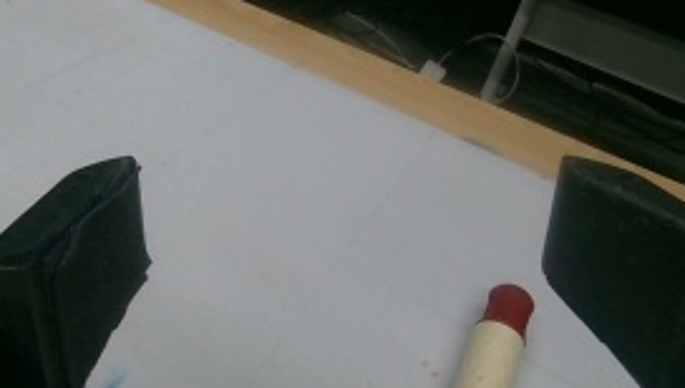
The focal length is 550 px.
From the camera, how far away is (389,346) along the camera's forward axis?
26.4 cm

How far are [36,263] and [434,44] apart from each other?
6.104ft

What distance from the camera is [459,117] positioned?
0.451m

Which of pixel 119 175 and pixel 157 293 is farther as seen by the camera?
pixel 157 293

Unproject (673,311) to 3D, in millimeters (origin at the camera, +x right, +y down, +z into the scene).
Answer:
(43, 15, 76)

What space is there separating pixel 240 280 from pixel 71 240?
0.208 meters

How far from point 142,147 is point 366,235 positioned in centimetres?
14.6

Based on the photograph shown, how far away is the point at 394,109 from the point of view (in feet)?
1.340

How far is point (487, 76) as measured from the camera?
1.686m

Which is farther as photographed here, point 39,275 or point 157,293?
point 157,293

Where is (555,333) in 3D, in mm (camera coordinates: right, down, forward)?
(107, 71, 290)

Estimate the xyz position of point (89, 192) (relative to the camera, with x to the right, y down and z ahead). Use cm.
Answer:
(-3.7, 0.0, 7.8)

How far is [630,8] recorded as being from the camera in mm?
1429

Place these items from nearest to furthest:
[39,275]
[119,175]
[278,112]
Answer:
[39,275] < [119,175] < [278,112]

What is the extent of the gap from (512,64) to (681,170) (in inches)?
23.87

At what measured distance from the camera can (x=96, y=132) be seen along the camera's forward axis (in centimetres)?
32.9

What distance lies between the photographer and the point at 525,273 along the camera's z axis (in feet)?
1.038

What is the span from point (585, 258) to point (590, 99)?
1.994m

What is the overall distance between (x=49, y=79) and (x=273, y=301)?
0.228 metres

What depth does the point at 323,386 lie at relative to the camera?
0.796 ft

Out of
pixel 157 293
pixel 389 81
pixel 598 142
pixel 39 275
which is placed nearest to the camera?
pixel 39 275

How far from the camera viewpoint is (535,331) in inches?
11.33

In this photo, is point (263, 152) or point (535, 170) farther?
point (535, 170)
